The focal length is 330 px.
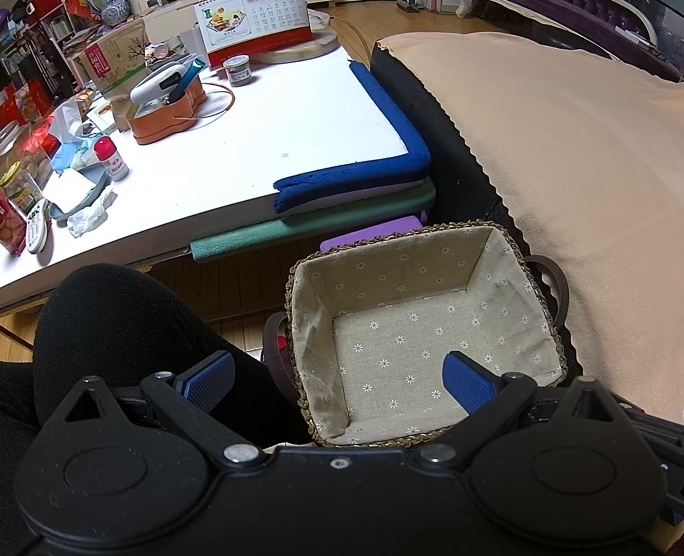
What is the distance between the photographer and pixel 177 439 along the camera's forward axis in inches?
2.31

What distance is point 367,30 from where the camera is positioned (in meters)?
1.484

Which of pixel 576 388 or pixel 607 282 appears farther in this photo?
pixel 607 282

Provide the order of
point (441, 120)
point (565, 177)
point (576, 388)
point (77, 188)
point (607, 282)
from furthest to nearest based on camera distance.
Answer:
1. point (77, 188)
2. point (441, 120)
3. point (565, 177)
4. point (607, 282)
5. point (576, 388)

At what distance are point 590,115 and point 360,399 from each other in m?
0.497

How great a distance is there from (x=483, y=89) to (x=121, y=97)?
2.146 ft

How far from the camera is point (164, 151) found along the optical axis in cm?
48.2

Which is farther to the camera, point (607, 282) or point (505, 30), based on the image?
point (505, 30)

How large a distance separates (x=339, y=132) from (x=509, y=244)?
0.962 ft

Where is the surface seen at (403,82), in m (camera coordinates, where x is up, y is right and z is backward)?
(0.317, 0.099, -0.470)

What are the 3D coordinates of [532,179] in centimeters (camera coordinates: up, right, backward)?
(10.3, 19.9, -29.7)

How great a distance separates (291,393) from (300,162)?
30.7 centimetres

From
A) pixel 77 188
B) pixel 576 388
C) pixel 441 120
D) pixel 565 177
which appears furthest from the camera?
pixel 77 188

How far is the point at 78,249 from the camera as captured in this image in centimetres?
38.2

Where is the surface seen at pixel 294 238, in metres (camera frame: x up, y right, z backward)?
(0.053, -0.063, -0.440)

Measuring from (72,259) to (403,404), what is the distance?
496 mm

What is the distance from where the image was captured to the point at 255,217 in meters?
0.422

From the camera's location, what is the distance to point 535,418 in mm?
77

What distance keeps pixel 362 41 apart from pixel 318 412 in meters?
1.682

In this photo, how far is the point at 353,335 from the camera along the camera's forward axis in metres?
0.358

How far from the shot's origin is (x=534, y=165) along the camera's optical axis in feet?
0.993

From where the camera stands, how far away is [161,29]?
1.464 metres

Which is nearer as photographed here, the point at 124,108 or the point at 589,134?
the point at 589,134
